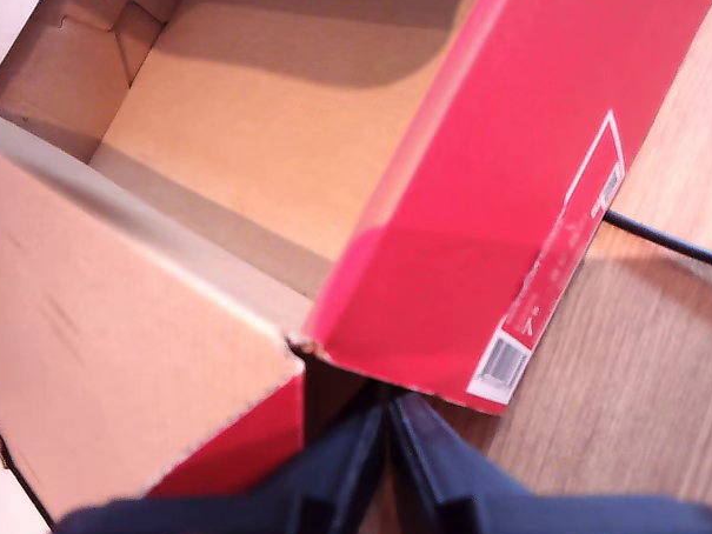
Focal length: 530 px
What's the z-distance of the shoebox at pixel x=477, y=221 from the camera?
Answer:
Roughly 0.106 meters from the viewpoint.
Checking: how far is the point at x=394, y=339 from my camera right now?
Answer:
That's 0.099 meters.
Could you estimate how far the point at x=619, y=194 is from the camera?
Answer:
It's about 0.182 meters away.
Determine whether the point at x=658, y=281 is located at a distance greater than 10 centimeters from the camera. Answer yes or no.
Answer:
Yes
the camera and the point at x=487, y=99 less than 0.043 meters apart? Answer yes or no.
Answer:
No
